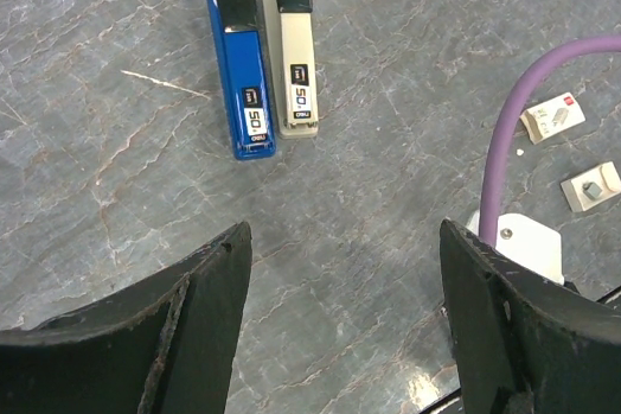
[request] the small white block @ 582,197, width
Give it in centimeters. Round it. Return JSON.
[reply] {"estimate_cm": 3}
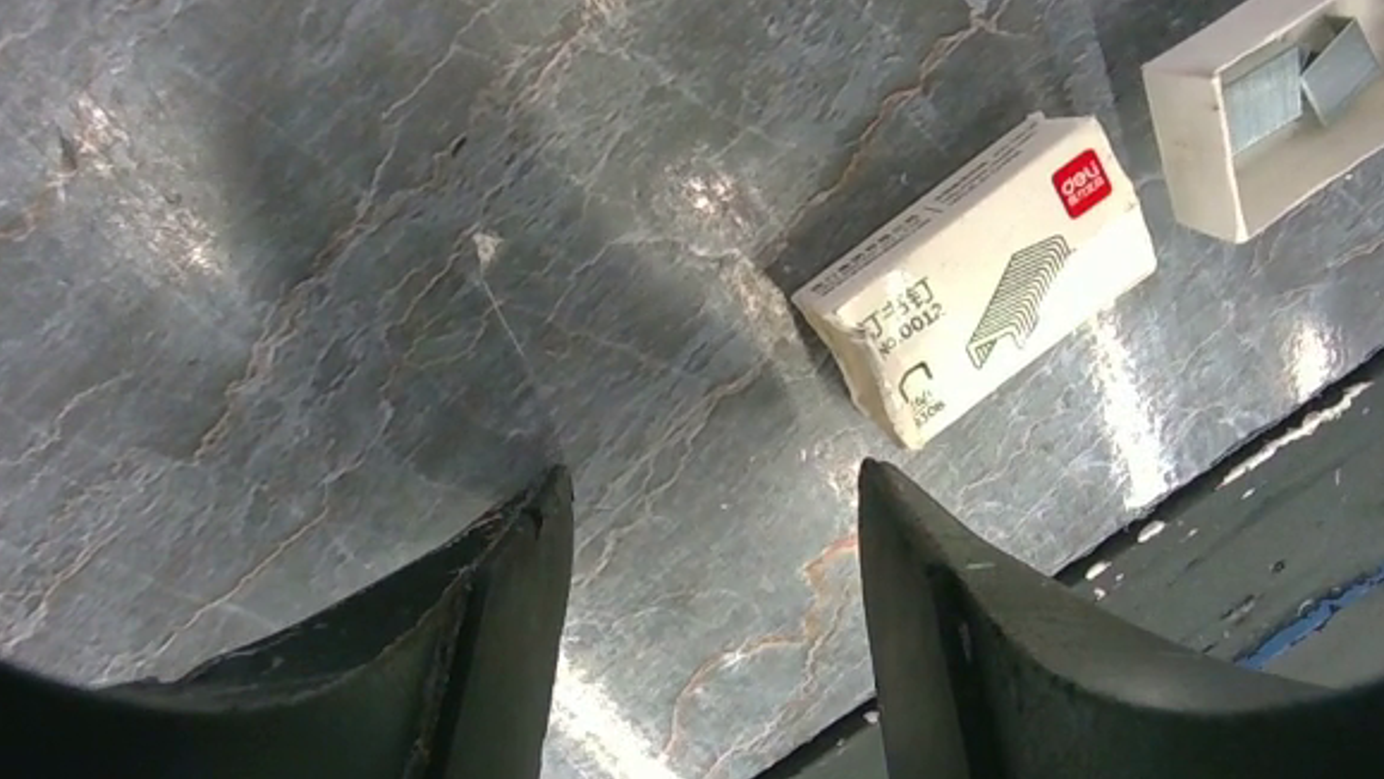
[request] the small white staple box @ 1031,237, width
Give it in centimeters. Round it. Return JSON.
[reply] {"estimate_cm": 3}
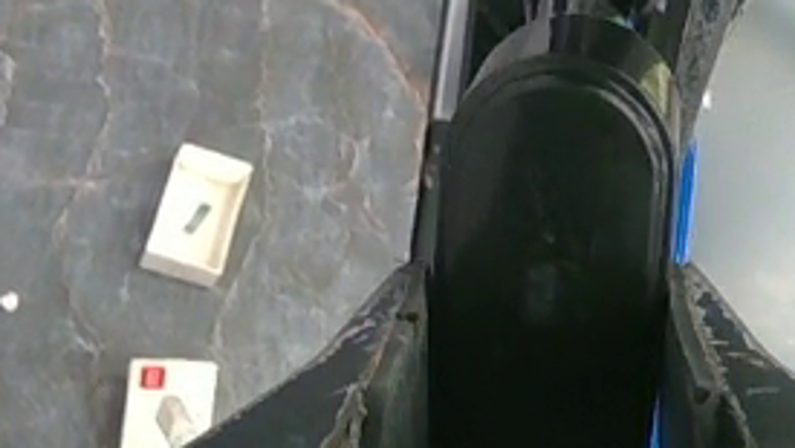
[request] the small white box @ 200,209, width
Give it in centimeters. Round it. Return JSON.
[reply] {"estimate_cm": 3}
